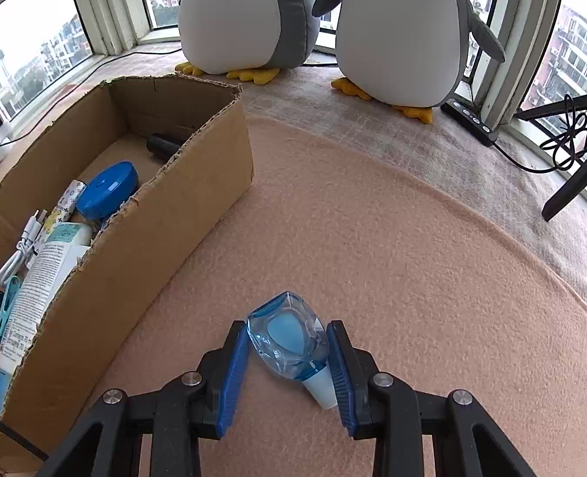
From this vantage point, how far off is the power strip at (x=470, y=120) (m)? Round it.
0.22 meters
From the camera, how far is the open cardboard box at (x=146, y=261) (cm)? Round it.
11 centimeters
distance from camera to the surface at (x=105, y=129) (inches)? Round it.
7 inches
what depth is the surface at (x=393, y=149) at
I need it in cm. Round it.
20 centimeters
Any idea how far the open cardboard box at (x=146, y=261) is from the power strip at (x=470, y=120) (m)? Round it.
0.30 meters
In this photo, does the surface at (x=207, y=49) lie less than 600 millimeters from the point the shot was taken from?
yes
